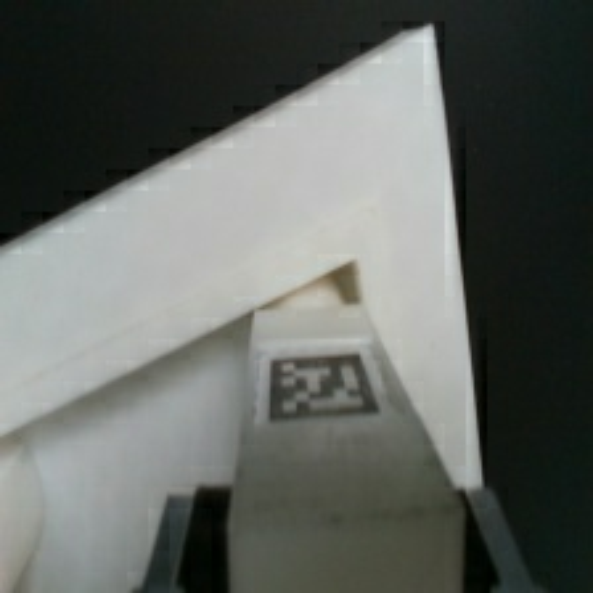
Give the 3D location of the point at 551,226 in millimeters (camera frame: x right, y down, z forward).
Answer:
(84, -12, 141)

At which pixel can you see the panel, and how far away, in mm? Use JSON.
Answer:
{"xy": [239, 266], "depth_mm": 110}

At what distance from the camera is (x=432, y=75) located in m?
0.104

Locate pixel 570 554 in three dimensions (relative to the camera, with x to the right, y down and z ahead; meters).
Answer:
(0.105, 0.058, 0.163)

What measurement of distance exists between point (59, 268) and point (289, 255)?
5.9cm

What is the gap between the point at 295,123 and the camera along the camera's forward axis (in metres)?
0.104

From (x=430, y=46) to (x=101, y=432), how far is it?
0.406 feet

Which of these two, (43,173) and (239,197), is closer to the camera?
(239,197)

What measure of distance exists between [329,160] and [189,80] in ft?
0.168

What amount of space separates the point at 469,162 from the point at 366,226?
0.049 m

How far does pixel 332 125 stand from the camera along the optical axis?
10.5 cm

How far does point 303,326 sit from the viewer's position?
107 mm

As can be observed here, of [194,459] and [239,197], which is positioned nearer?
[239,197]

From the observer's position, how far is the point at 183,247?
0.108 meters

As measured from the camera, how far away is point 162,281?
0.110m

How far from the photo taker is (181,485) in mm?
148

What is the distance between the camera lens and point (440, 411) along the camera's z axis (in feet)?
0.386
